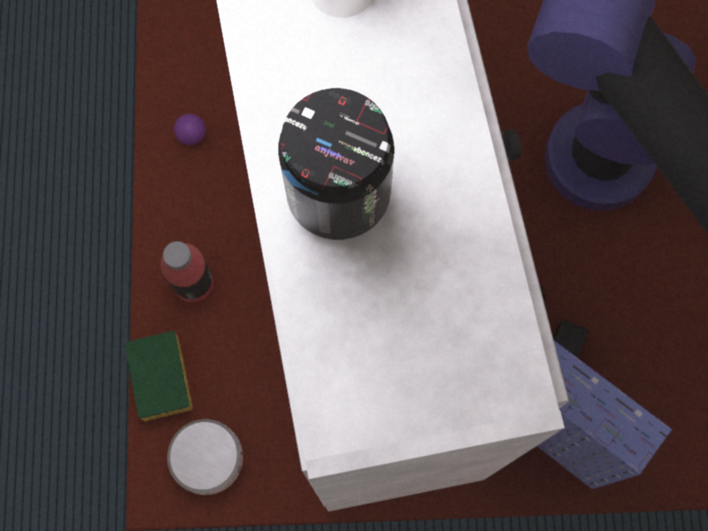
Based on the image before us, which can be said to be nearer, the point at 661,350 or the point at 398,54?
the point at 398,54

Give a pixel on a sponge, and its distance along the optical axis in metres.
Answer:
[158, 376], 1.242 metres

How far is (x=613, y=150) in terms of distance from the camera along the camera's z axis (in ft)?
3.845

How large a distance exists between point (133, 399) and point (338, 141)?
2.195 feet

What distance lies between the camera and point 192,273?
120.8cm

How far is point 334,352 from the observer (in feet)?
2.524

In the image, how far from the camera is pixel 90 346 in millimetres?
2191

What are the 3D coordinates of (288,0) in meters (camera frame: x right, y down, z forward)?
(-0.053, -0.213, 0.847)

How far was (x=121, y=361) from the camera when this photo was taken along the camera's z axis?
2.183 metres

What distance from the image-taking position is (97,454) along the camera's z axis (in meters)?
2.131

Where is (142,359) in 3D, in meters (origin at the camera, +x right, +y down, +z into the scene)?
(-0.251, 0.112, 1.247)

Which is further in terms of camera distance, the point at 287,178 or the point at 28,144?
the point at 28,144

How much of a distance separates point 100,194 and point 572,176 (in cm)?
127.8

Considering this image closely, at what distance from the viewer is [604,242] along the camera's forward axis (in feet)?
4.320

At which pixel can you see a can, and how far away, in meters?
(204,457), 1.212 meters

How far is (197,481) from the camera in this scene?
1.205 m

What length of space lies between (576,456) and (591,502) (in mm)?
113

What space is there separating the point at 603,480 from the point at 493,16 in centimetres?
62.6

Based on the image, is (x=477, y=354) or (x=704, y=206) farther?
(x=704, y=206)
